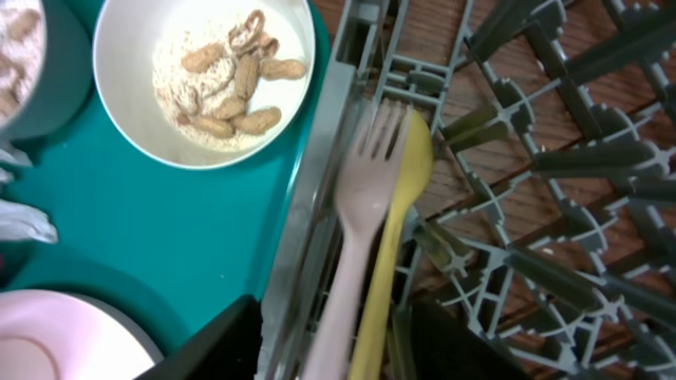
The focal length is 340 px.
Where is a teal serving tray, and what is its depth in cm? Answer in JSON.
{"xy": [170, 230], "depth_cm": 22.6}
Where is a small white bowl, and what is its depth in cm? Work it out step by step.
Location: (134, 21)
Edges: (97, 84), (308, 84)
Size in pixels = 308 - 97 = 211 px
Actual size ≈ 11.4 cm
Distance = focal length · actual size / size in pixels = 340 · 11.4 / 211 = 18.4 cm
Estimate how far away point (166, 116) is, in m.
0.21
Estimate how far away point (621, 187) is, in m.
0.19
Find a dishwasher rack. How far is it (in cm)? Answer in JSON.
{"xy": [585, 300], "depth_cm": 11.9}
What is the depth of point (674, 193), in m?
0.17
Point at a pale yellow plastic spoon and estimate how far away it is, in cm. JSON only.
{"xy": [416, 159], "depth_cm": 17.6}
